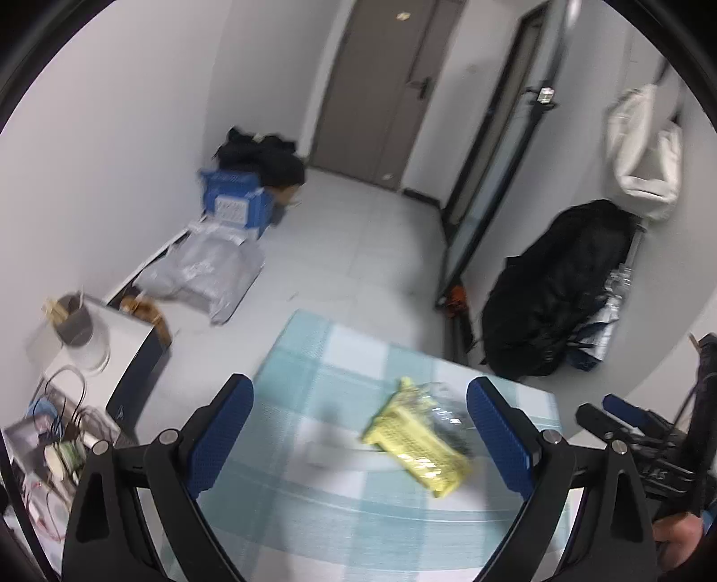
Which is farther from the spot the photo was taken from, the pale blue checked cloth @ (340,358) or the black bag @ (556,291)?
The black bag.
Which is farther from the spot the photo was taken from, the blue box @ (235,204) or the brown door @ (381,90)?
The brown door.
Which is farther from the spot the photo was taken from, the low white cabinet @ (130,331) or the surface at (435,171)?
The surface at (435,171).
